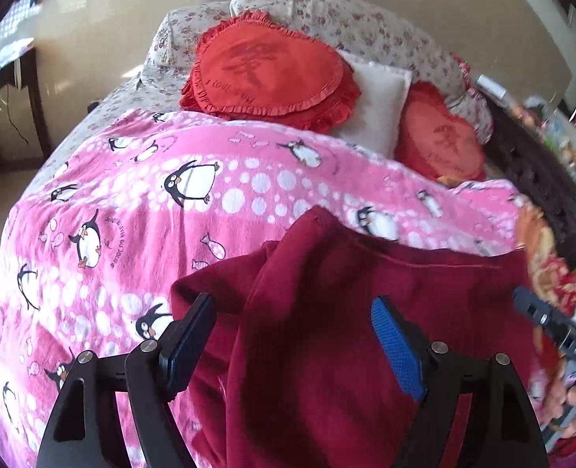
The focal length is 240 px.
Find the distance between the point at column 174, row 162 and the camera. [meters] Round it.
Looks like 0.21 m.
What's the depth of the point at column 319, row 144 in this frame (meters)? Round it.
Looks like 0.28 m.
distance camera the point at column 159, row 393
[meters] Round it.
Its depth is about 0.05 m.
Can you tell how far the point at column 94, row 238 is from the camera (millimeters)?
Roughly 163 mm.
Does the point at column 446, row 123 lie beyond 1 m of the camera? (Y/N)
N
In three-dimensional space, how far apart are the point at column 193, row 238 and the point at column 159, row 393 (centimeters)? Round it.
roughly 14 cm
